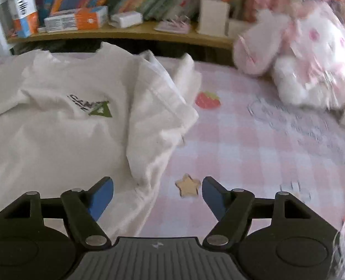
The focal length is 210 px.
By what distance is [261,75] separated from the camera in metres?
0.331

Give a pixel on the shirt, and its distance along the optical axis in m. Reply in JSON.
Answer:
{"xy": [33, 141], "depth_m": 0.226}

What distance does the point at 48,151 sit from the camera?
218mm

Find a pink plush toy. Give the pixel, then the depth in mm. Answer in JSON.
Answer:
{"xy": [302, 63], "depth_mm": 251}

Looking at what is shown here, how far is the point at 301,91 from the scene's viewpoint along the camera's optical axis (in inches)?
10.14

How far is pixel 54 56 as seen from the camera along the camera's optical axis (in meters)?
0.354

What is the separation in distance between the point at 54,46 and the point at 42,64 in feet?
0.584

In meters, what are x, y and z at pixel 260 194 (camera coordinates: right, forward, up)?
(0.095, 0.204, -0.059)

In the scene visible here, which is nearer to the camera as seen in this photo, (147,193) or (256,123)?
(147,193)

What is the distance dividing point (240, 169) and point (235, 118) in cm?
8.1

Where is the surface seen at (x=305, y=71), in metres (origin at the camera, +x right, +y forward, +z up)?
(0.202, 0.251, 0.099)

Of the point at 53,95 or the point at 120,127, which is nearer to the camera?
the point at 120,127

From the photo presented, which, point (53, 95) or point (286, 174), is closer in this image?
point (286, 174)

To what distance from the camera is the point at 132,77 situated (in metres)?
0.305

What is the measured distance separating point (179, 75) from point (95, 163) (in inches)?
7.50

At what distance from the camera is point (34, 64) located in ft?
1.106

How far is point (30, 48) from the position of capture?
44.6cm

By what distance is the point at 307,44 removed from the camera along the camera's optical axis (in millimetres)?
233

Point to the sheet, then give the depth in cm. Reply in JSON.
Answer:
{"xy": [260, 146], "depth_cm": 24.4}
